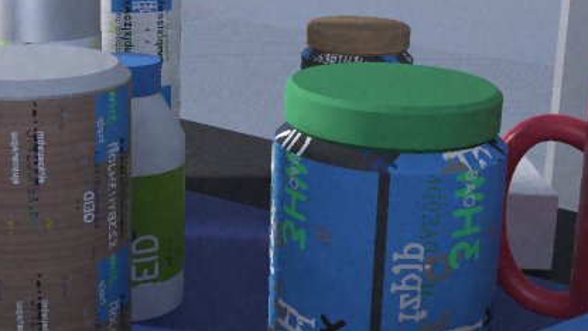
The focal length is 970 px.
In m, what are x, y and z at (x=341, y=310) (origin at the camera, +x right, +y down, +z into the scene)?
(0.015, 0.046, 0.315)

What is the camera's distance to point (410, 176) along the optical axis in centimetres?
29.8

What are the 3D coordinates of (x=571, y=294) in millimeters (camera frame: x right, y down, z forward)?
(97, 45, 355)

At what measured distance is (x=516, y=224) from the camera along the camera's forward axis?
469 mm

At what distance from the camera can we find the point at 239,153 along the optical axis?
64.9 cm

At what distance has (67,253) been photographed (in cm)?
29.3

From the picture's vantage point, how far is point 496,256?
33.2 centimetres

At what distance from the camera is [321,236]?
31.2 cm

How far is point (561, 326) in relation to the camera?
0.894ft

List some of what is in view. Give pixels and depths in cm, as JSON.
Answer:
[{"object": "jar", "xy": [382, 242], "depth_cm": 30.5}]

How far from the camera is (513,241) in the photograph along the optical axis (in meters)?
0.472
